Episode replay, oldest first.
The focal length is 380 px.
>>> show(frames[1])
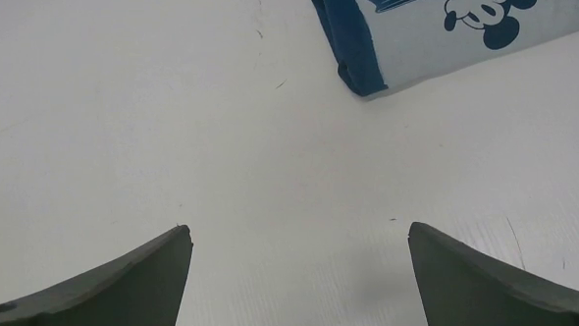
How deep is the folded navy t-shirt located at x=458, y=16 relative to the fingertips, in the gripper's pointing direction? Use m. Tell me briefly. About 0.225 metres.
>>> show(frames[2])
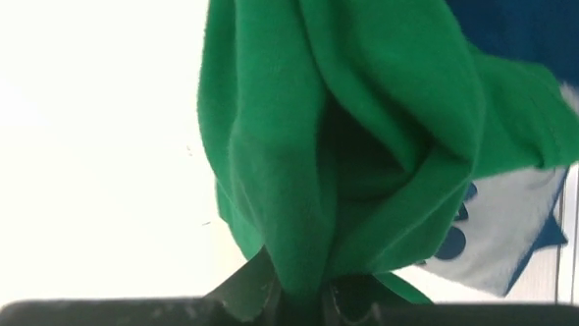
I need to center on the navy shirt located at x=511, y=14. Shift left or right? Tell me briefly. Looks like right.
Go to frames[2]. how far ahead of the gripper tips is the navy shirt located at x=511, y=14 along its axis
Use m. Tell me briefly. Roughly 0.156 metres.
